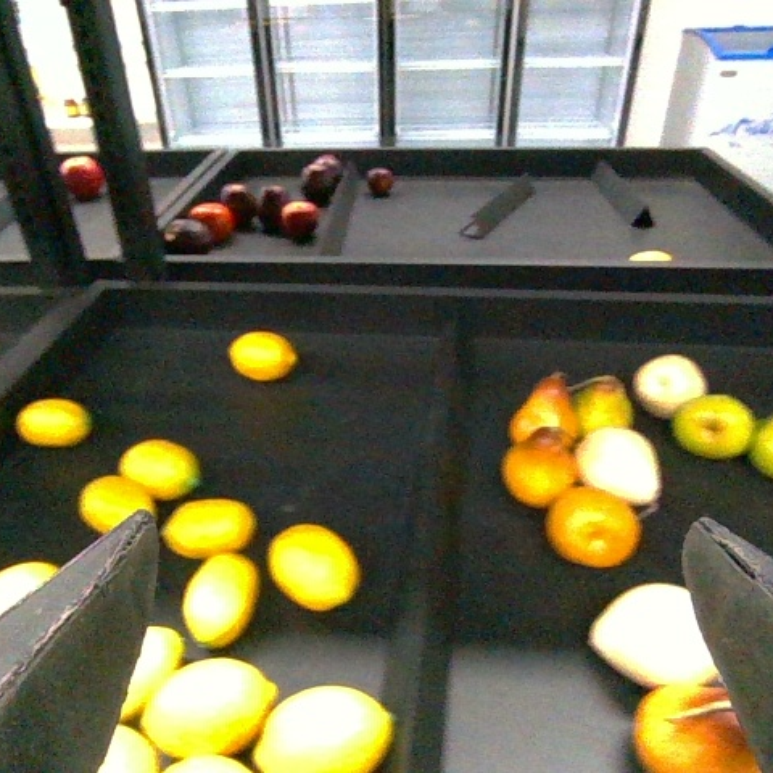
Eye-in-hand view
Question: If I flick the small yellow fruit at (111, 498) sideways toward whichever left-or-right border of the image is closest, does it go right or left?
A. right
B. left
Answer: B. left

Question: In the camera's view, should the gripper head left or right to get from the rounded yellow lemon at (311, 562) to the small yellow fruit at (111, 498)?
A. left
B. right
Answer: A. left

